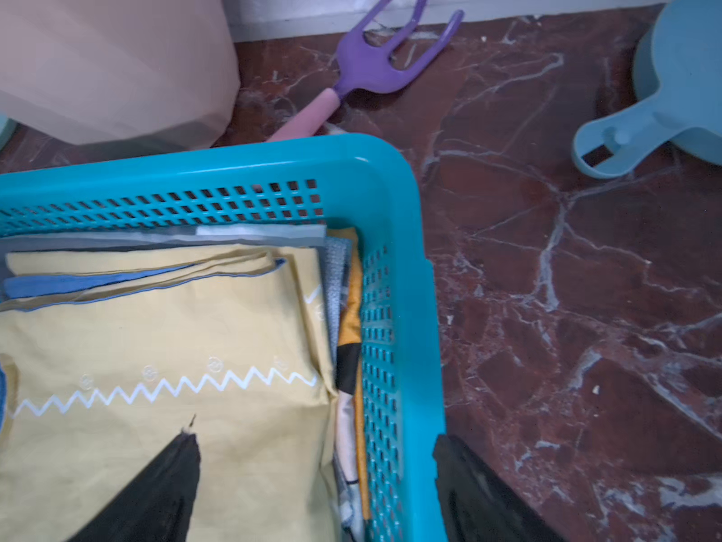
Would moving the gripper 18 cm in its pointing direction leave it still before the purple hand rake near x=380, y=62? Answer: yes
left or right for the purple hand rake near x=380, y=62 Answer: right
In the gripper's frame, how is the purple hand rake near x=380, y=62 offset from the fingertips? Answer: 5.2 cm to the right; 12.2 cm up; 24.9 cm forward
